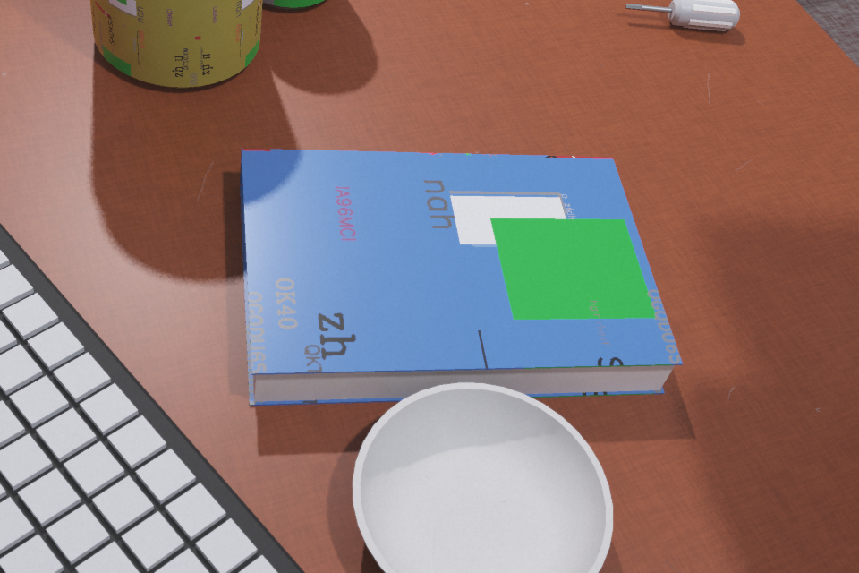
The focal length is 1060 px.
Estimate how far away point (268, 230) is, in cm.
48.1
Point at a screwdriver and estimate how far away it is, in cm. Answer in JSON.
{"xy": [698, 13], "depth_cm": 66.5}
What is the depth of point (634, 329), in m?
0.482
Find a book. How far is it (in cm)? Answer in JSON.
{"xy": [444, 277], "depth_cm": 48.1}
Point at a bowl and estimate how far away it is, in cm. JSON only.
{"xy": [480, 486], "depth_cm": 44.2}
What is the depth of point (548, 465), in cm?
44.8
